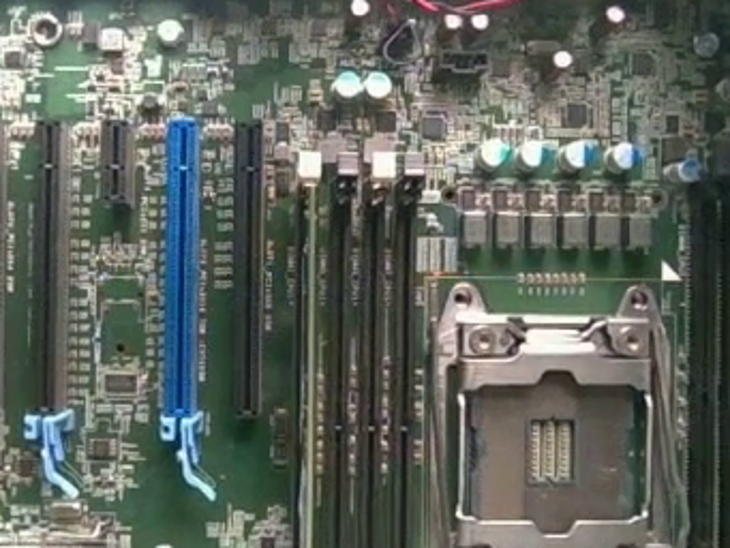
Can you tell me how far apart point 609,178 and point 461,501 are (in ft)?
0.370

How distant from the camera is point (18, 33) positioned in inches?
10.14

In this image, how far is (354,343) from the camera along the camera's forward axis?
26.6 centimetres

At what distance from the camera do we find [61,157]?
0.819 ft

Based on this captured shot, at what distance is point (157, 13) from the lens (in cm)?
26.2

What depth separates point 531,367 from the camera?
265 mm

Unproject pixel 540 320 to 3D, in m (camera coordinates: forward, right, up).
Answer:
(0.272, 0.055, -0.014)

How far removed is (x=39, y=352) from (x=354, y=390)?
0.098m

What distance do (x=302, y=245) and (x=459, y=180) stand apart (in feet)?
0.177

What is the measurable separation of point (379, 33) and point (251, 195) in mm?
67

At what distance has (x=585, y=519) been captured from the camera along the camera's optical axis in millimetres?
272

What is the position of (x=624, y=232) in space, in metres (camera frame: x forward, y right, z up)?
(0.274, 0.081, 0.013)

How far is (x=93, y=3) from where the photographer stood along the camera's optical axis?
0.854 ft

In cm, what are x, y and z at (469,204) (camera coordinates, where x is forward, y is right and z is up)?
(27.2, 3.3, 2.2)

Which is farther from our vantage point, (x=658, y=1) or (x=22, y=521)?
(x=658, y=1)

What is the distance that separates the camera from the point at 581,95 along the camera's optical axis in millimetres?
277

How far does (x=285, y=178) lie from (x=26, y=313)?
0.092m

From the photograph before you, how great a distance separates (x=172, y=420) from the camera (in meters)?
0.250

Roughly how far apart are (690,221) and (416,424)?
4.30 inches
